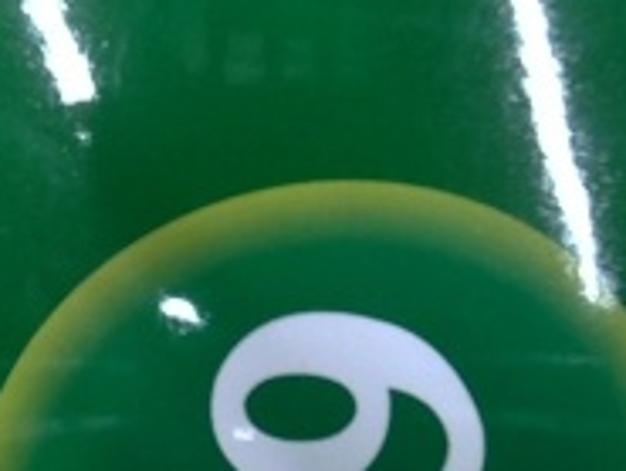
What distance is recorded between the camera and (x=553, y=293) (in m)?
0.066

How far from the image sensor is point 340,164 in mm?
62

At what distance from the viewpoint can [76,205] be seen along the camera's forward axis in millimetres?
59

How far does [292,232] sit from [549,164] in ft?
0.071

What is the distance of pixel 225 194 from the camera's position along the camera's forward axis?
0.061 meters

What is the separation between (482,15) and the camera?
0.201 ft

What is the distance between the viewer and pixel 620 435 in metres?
0.069

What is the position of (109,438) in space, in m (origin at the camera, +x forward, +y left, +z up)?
(0.062, 0.018, -0.018)

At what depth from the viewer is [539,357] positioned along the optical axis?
0.218 feet

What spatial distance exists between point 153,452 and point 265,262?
0.77 inches

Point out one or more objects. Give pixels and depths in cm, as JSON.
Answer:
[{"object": "glossy green box", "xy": [336, 347], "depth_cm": 6.4}]

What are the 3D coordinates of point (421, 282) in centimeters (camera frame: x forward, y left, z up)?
(6.4, -0.9, -0.4)

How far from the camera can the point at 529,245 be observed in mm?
65
